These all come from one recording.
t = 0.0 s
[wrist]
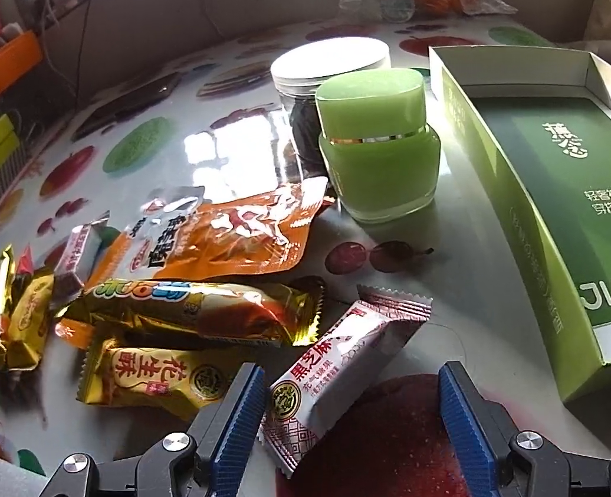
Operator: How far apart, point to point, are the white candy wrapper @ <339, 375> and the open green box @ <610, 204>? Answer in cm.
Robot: The distance from the white candy wrapper @ <339, 375> to the open green box @ <610, 204> is 16.7 centimeters.
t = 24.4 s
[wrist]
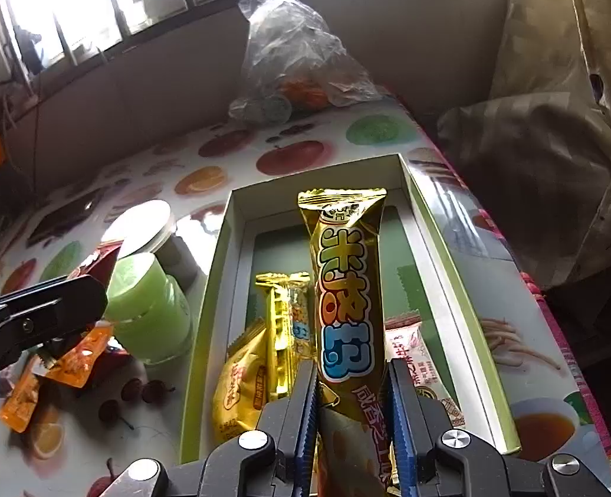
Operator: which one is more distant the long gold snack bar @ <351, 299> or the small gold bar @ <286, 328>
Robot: Depth comparison of the long gold snack bar @ <351, 299> and the small gold bar @ <286, 328>: the farther is the small gold bar.
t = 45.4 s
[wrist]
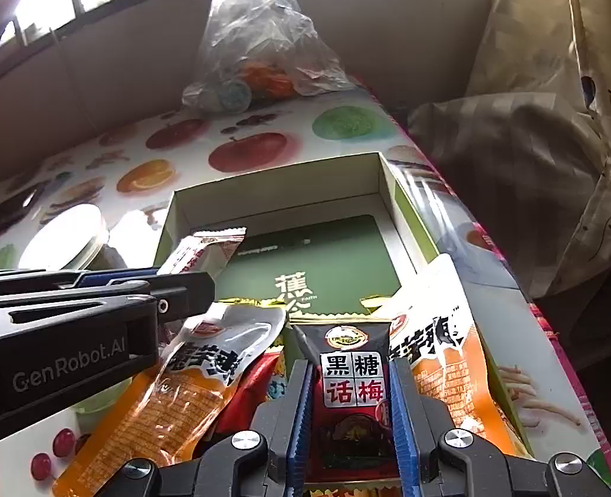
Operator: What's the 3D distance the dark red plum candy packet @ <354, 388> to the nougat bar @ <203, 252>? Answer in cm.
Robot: The real-world distance between the dark red plum candy packet @ <354, 388> and the nougat bar @ <203, 252> is approximately 9.4 centimeters.
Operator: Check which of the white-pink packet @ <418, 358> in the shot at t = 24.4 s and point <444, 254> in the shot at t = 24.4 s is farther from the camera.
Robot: Between the white-pink packet @ <418, 358> in the shot at t = 24.4 s and point <444, 254> in the shot at t = 24.4 s, the more distant from the lens is point <444, 254> in the shot at t = 24.4 s.
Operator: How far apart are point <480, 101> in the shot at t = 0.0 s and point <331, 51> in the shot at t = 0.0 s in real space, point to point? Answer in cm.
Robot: From point <480, 101> in the shot at t = 0.0 s to point <331, 51> in the shot at t = 0.0 s it is 11.5 centimeters.
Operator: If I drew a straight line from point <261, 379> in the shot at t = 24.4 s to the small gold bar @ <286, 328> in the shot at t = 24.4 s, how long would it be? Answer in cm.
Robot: The segment joining point <261, 379> in the shot at t = 24.4 s and the small gold bar @ <286, 328> in the shot at t = 24.4 s has a length of 3.1 centimeters.
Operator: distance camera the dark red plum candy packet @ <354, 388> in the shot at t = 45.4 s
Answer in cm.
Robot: The range from the camera to the dark red plum candy packet @ <354, 388> in the shot at t = 45.4 s is 10.7 centimeters.
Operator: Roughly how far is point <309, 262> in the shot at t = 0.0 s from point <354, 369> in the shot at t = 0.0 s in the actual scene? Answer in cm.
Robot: Measured point to point, point <309, 262> in the shot at t = 0.0 s and point <354, 369> in the shot at t = 0.0 s are 6.9 centimeters apart.
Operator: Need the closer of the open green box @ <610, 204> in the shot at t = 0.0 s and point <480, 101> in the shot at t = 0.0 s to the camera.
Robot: Between the open green box @ <610, 204> in the shot at t = 0.0 s and point <480, 101> in the shot at t = 0.0 s, the one more in the foreground is the open green box @ <610, 204> in the shot at t = 0.0 s.
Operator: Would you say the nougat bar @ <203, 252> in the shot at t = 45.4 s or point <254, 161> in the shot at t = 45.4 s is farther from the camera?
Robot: Given the nougat bar @ <203, 252> in the shot at t = 45.4 s and point <254, 161> in the shot at t = 45.4 s, the farther one from the lens is point <254, 161> in the shot at t = 45.4 s.
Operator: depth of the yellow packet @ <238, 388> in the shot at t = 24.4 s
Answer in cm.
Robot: The estimated depth of the yellow packet @ <238, 388> in the shot at t = 24.4 s from the camera is 17.2 centimeters.
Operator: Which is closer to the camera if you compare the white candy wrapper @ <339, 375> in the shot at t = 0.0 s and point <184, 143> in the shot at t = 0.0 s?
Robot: Comparing the white candy wrapper @ <339, 375> in the shot at t = 0.0 s and point <184, 143> in the shot at t = 0.0 s, the smaller distance from the camera belongs to the white candy wrapper @ <339, 375> in the shot at t = 0.0 s.
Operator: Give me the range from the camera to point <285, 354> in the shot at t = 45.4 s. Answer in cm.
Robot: Point <285, 354> in the shot at t = 45.4 s is at a depth of 14.0 centimeters.
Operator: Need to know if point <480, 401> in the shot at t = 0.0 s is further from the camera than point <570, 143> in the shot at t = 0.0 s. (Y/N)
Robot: N
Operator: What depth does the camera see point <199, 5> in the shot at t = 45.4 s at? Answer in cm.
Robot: Point <199, 5> in the shot at t = 45.4 s is at a depth of 46.6 centimeters.
